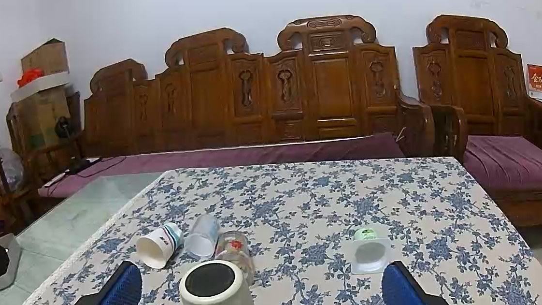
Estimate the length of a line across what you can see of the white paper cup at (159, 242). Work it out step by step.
True span ≈ 6.0 cm
Edge pixels: (147, 234), (173, 253)
Apparent span = √((173 − 147)² + (253 − 234)²) = 32 px
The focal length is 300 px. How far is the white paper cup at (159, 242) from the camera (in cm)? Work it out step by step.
Distance from the camera = focal length × true span / apparent span = 300 × 6.0 / 32 = 56.2 cm
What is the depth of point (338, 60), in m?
1.426
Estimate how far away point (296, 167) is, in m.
0.915
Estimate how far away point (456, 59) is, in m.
1.231
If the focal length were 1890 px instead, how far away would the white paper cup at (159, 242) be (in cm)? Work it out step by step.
Distance from the camera = focal length × true span / apparent span = 1890 × 6.0 / 32 = 354.4 cm
